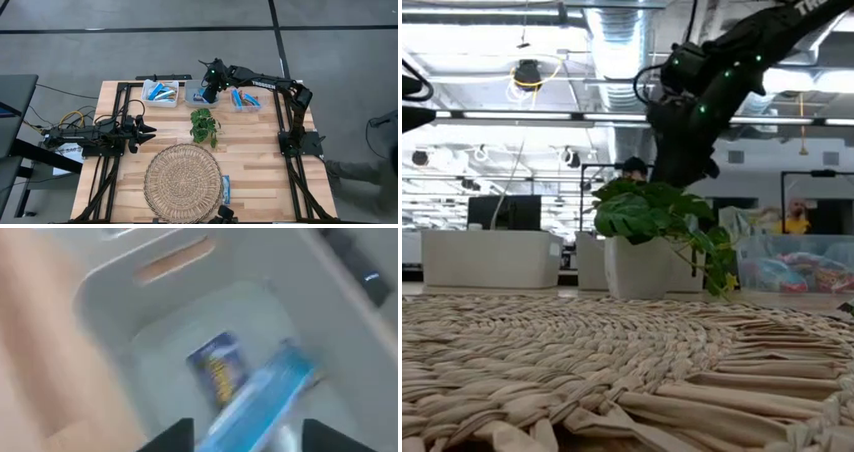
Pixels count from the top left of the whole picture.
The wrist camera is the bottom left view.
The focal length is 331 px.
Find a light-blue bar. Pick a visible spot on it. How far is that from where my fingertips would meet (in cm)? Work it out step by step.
Where the fingertips would meet: at (248, 430), depth ≈ 10.9 cm
Light-blue bar: at (251, 429), depth ≈ 21.8 cm
Forward = object depth - fingertip depth = 21.8 - 10.9 = 10.9 cm
Right of the fingertips ≈ 1.3 cm
Down from the fingertips ≈ 1.8 cm
Total distance = sqrt(forward^2 + right^2 + down^2) = sqrt(10.9^2 + 1.3^2 + 1.8^2) = 11.1 cm
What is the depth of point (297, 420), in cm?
25.4
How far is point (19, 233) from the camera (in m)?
0.297
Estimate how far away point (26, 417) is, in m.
0.256
